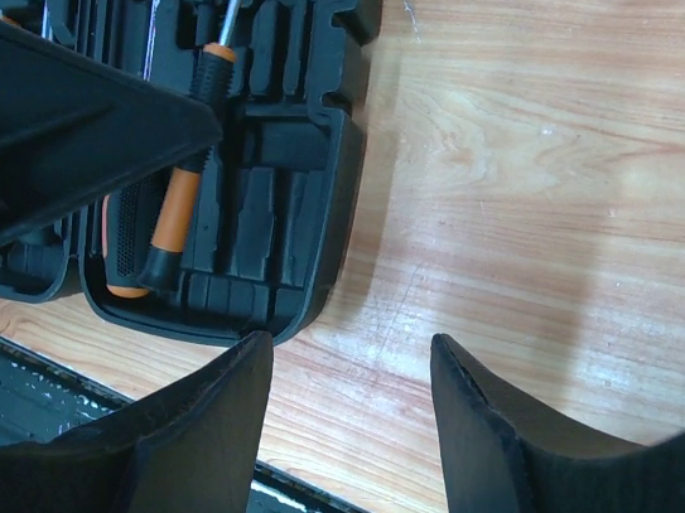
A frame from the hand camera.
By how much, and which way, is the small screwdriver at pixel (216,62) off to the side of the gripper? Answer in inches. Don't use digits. Left: two inches.
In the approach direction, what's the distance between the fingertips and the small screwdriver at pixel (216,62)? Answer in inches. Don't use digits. Four inches.
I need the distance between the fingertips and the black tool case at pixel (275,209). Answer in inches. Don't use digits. Four inches.
